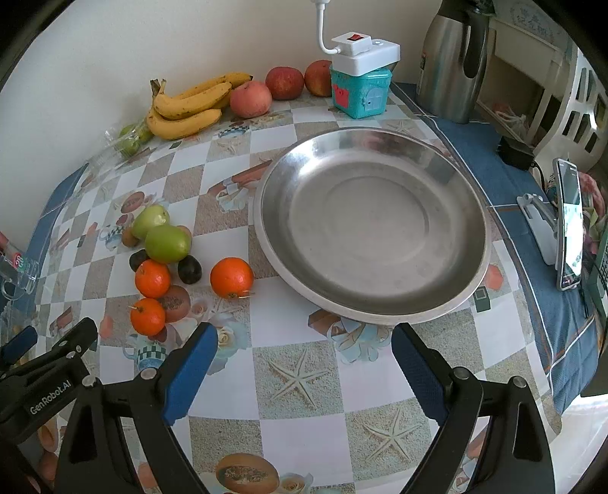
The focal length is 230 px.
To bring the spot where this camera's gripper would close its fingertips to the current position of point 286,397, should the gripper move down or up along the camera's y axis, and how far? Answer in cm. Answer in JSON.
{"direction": "down", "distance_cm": 6.9}

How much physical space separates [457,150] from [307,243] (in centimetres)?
28.5

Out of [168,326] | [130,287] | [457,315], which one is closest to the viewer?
[457,315]

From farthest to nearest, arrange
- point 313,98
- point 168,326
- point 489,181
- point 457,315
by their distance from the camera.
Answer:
1. point 313,98
2. point 489,181
3. point 168,326
4. point 457,315

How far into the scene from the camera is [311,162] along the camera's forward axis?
0.254 m

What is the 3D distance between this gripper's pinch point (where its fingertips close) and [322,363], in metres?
0.061

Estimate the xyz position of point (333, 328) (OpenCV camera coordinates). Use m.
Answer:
(0.025, 0.054, 0.182)

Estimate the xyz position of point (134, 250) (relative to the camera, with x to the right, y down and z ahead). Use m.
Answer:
(-0.213, -0.013, 0.239)

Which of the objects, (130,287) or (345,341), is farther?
(130,287)

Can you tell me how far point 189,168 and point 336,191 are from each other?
21.4cm

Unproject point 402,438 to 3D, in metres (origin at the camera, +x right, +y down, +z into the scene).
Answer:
(0.078, 0.139, 0.132)

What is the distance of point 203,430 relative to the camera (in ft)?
0.481

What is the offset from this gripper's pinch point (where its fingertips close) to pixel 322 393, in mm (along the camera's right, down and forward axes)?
(14, 65, 29)

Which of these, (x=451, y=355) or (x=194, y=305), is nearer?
(x=451, y=355)

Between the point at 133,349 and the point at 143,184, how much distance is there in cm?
25.7

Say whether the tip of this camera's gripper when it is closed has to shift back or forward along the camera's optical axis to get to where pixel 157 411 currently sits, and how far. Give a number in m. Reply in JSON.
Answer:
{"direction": "back", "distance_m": 0.080}

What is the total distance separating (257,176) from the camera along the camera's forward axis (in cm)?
26.8

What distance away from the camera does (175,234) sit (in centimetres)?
18.4

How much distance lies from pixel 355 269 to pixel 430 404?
0.146 meters

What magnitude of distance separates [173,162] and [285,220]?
0.238 metres

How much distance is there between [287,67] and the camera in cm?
32.9

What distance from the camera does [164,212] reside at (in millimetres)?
228

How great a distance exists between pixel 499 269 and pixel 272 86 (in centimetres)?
44.9

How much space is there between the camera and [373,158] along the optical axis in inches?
10.22

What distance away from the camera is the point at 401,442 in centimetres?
13.0

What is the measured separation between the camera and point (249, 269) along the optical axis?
18.7cm

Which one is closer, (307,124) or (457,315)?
(457,315)
